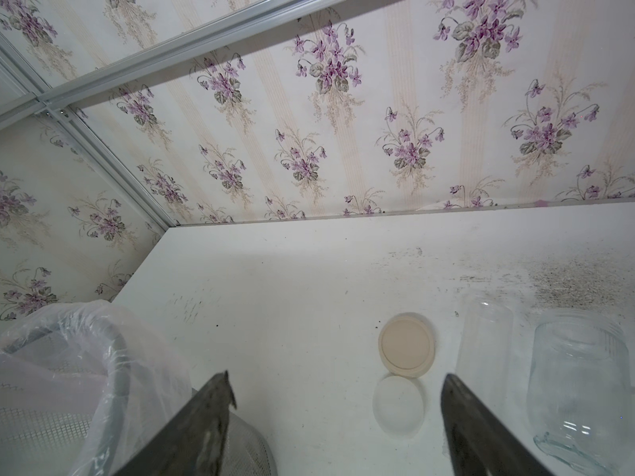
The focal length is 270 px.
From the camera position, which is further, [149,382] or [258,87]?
[258,87]

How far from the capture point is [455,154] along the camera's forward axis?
50.3 centimetres

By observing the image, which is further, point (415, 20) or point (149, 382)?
point (415, 20)

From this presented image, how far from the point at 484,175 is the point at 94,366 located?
2.099 feet

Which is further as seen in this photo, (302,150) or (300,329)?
(302,150)

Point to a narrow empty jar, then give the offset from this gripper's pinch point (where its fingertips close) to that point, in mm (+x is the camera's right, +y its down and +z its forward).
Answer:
(483,342), offset (228, 87, 268)

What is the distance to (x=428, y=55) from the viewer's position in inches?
16.37

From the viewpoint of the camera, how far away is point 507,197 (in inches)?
20.43

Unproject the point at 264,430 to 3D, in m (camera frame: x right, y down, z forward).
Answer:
(-0.075, 0.259, 0.392)

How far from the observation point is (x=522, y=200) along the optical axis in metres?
0.514

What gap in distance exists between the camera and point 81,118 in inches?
26.61

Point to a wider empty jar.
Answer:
(579, 382)

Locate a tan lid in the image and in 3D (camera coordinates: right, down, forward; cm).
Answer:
[406,345], at (13.4, 14.9, 38.9)

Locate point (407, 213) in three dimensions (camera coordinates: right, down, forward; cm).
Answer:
(20.7, -5.3, 59.4)

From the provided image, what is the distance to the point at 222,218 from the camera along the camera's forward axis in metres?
0.818

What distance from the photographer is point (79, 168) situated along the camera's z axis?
70.2cm

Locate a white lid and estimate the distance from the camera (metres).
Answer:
(398, 406), 0.350 metres

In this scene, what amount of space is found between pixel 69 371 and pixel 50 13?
2.032 ft

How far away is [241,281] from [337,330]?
259 millimetres

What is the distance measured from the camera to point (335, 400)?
38.4 cm

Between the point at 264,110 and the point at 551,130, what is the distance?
52.5cm
